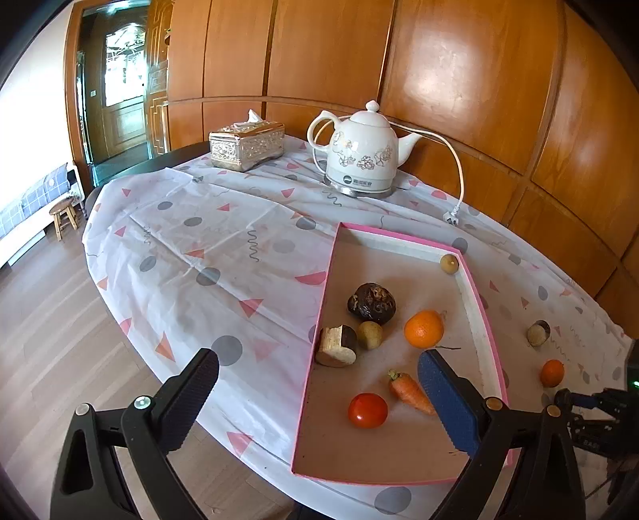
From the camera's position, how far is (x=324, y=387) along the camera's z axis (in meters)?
0.192

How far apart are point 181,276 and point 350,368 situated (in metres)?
0.217

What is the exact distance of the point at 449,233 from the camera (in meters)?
0.368

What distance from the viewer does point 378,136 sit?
39.4 cm

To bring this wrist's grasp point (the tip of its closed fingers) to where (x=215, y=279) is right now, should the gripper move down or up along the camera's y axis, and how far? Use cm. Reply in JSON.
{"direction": "up", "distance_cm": 3.4}

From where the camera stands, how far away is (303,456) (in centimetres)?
14.8

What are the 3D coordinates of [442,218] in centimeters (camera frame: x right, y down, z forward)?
(25.9, -12.5, 45.2)

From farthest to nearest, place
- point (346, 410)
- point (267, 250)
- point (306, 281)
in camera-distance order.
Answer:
point (267, 250) > point (306, 281) > point (346, 410)

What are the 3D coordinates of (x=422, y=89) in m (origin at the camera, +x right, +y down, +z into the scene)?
(0.233, -0.421, 0.387)

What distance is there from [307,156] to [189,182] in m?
0.308

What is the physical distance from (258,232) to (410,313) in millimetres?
232

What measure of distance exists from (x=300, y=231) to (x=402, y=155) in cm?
27.5

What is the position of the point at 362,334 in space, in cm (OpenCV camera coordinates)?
(4.0, 4.9, 21.3)

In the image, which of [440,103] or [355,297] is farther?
[440,103]

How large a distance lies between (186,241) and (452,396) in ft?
1.143

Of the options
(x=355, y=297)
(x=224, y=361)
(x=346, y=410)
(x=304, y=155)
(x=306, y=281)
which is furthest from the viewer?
(x=304, y=155)

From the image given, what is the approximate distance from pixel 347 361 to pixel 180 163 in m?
0.673

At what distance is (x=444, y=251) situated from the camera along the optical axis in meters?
0.323

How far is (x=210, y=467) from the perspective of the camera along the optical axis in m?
0.500

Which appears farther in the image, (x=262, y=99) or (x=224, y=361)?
(x=262, y=99)

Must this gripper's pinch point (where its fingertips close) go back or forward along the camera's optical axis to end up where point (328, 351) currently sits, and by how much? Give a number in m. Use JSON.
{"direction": "forward", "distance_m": 0.059}

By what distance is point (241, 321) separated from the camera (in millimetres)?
231

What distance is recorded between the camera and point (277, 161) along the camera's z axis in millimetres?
567

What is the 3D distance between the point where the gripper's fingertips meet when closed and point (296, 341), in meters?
0.097

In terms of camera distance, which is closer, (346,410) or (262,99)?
(346,410)

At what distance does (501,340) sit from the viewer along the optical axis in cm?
24.8

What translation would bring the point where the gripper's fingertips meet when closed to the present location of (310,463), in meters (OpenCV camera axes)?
(-0.005, 0.101, 0.014)
